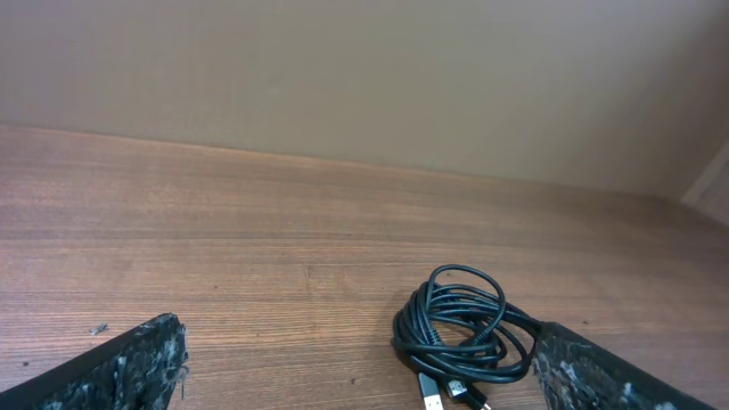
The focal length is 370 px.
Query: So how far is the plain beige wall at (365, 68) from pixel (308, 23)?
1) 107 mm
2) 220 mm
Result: 1) 107 mm
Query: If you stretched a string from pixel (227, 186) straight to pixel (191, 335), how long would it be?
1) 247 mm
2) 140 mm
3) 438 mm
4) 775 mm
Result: 1) 247 mm
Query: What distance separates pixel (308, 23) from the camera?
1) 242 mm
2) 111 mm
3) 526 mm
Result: 3) 526 mm
